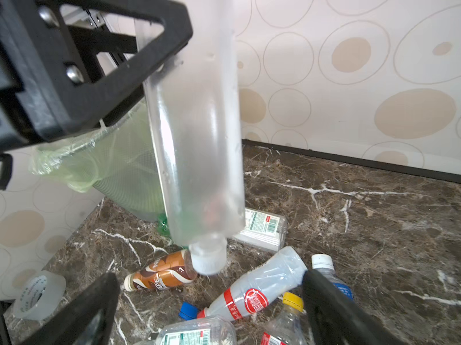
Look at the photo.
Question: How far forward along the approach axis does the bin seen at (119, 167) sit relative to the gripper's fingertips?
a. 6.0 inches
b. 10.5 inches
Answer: b

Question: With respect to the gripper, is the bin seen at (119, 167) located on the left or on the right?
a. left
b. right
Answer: a

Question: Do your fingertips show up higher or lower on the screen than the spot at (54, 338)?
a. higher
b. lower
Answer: a

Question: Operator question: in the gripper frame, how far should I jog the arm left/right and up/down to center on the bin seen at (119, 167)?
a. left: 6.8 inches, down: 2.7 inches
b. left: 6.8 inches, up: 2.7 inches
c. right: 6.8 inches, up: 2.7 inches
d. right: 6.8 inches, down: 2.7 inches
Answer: a

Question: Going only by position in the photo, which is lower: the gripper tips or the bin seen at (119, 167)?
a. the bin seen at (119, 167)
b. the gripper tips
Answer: b

